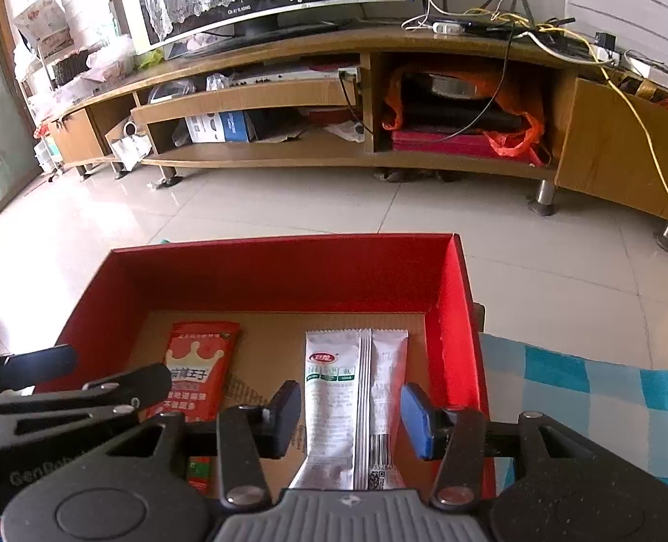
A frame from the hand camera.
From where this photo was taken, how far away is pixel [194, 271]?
271 mm
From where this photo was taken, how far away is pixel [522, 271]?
635 mm
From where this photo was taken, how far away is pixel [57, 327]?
721 mm
